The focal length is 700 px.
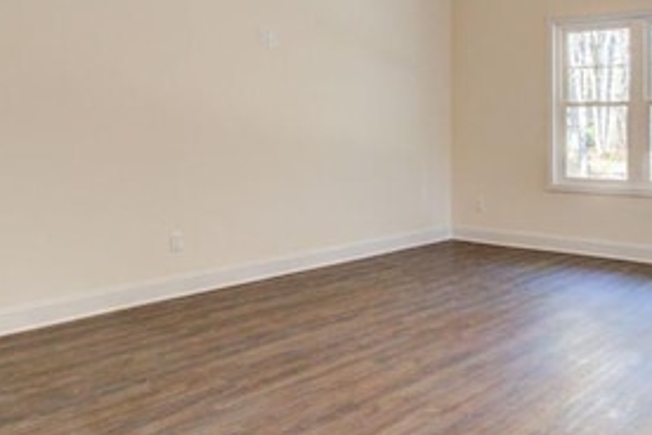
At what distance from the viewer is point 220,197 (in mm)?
5381

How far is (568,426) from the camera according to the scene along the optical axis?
2.72m

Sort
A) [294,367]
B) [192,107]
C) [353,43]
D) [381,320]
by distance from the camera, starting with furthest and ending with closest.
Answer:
[353,43] → [192,107] → [381,320] → [294,367]

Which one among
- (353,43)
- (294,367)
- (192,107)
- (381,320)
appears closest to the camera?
(294,367)

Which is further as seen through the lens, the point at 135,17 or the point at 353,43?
the point at 353,43

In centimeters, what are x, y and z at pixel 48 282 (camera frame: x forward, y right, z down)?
(461, -162, 37)

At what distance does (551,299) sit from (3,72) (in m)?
3.65

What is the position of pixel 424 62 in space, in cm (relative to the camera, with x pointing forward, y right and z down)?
(681, 100, -156)

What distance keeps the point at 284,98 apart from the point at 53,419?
10.4 feet

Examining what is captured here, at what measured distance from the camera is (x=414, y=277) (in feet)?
18.1

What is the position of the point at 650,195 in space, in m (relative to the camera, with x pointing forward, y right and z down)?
(5.66, 2.82, -0.19)

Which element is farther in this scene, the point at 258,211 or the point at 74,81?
the point at 258,211

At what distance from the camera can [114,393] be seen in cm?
340

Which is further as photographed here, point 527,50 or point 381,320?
point 527,50

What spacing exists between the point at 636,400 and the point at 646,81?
3690 mm

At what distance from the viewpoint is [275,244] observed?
18.9ft

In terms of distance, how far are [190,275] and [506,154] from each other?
3.28 metres

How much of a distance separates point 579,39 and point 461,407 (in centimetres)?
436

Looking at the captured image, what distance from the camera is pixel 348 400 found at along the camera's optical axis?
3129 mm

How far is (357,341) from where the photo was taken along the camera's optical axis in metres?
3.96

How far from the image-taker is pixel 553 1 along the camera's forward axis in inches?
242

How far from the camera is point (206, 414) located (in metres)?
3.09

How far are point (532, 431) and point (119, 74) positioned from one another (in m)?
3.45
